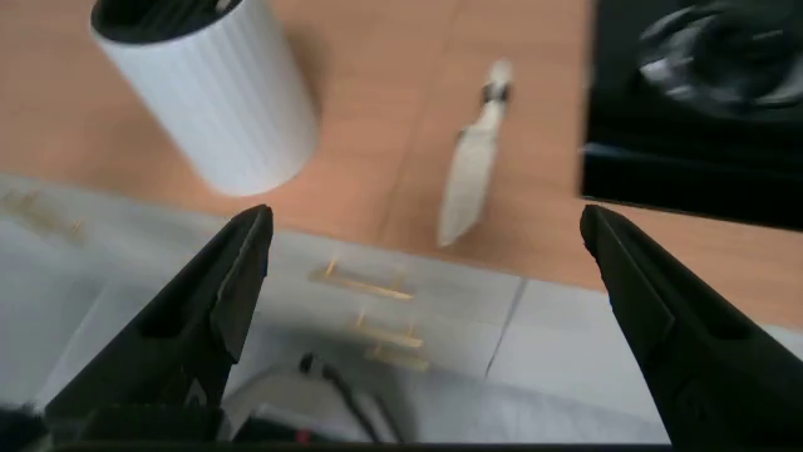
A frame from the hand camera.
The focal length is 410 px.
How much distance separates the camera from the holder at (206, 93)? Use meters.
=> Measured from the camera, the holder at (206, 93) is 0.343m away.
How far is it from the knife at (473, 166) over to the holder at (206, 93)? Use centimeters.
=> Measured point to point, the knife at (473, 166) and the holder at (206, 93) are 27.5cm apart.
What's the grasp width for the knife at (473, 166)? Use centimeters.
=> The width across the knife at (473, 166) works out to 4.7cm.
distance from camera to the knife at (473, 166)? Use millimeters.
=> From where the picture was taken, the knife at (473, 166) is about 461mm away.
